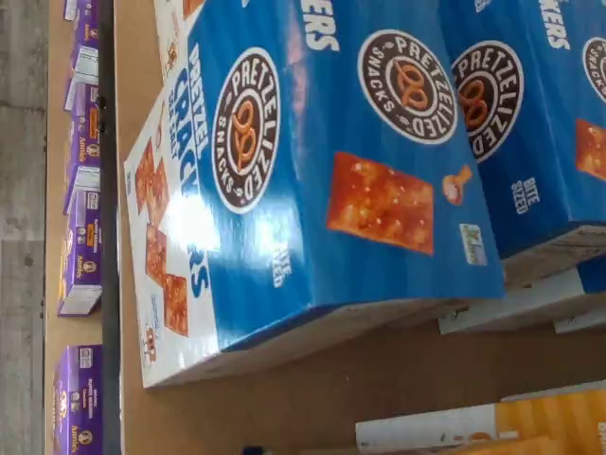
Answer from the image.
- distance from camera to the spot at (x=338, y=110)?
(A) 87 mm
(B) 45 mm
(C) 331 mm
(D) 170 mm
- (D) 170 mm
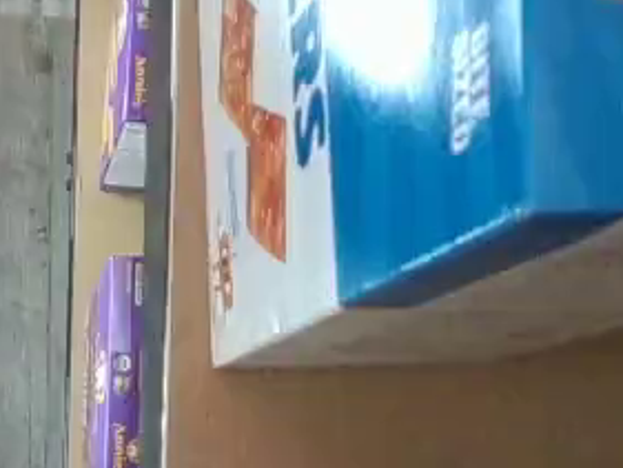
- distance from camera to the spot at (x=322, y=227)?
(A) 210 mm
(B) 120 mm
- (A) 210 mm
